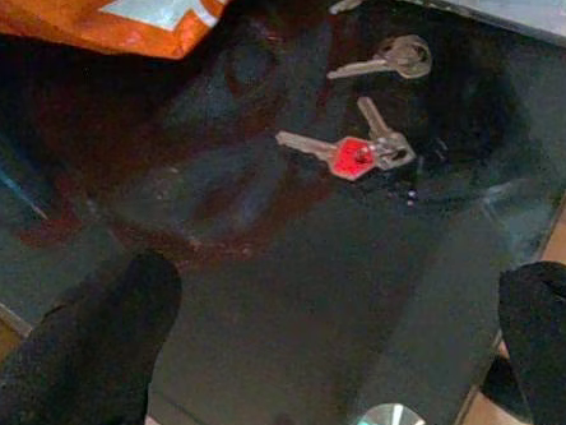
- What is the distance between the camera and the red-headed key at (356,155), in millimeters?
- Somewhere near 247 mm.
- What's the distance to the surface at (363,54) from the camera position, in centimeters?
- The surface at (363,54) sits about 27.5 cm away.
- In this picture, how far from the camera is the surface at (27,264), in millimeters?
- I'd estimate 249 mm.
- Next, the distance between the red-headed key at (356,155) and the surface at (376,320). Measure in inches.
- I'd say 3.1 in.
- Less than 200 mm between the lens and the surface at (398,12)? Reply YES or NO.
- NO
